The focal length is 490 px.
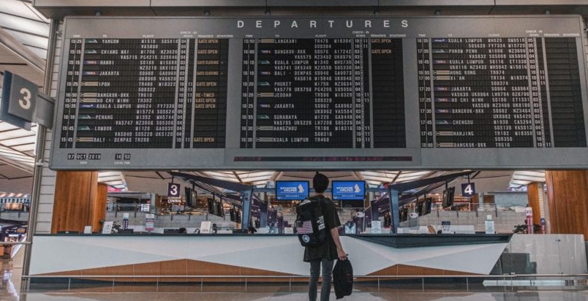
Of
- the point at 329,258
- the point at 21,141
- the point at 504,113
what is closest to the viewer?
the point at 329,258

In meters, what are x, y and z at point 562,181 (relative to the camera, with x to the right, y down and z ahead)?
(5.69, 0.66, 10.16)

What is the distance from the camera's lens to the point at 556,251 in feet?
30.2

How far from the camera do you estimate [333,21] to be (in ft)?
27.0

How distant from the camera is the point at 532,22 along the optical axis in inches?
321

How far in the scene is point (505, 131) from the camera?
771cm

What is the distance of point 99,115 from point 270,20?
10.6 feet

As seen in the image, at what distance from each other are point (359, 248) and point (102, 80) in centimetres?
527

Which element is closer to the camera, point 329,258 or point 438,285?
point 329,258

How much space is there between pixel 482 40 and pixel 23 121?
7601 mm

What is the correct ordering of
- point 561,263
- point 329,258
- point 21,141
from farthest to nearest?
point 21,141 → point 561,263 → point 329,258

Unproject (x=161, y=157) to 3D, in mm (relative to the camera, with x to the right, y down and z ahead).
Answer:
(-2092, 106, 7846)

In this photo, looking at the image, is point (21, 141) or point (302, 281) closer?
point (302, 281)

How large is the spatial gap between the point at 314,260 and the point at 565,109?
5296mm

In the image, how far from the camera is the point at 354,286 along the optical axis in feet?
28.4

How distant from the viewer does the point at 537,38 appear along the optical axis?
26.6 ft

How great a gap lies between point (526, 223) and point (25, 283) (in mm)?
12841

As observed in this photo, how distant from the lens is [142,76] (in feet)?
26.8

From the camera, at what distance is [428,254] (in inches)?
346

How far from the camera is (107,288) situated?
27.3 feet

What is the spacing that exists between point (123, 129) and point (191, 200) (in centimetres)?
614

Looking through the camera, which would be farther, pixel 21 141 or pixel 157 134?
pixel 21 141

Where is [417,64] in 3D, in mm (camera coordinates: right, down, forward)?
(2078, -1438, 8058)
